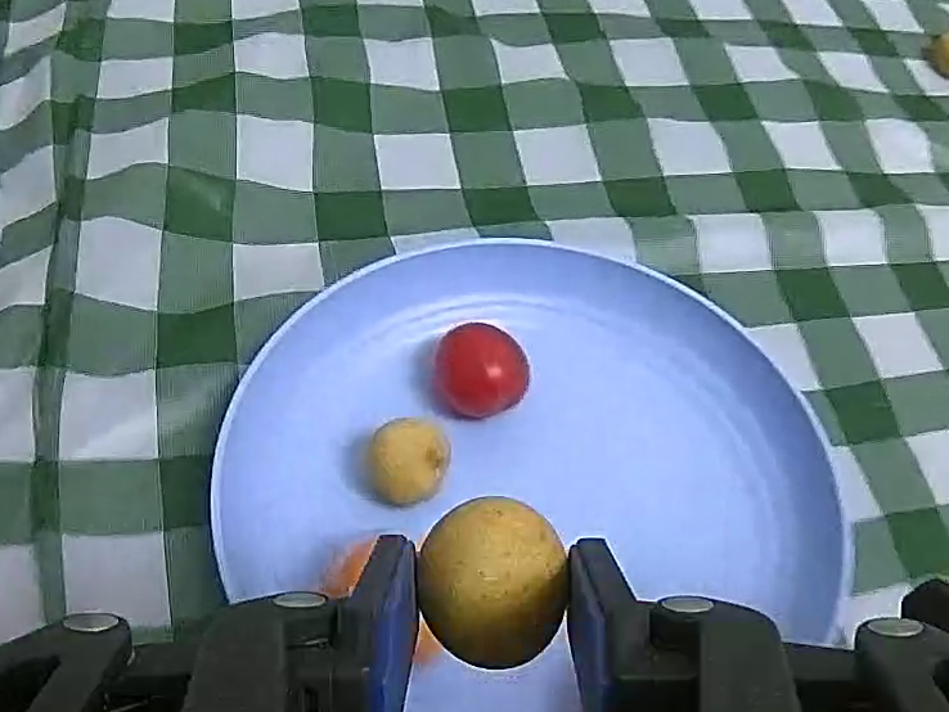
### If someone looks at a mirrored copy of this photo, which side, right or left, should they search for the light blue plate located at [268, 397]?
right

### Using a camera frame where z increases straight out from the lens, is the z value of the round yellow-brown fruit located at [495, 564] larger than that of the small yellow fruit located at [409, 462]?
no

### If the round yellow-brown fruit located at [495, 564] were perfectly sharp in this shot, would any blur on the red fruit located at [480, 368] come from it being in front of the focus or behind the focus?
behind the focus

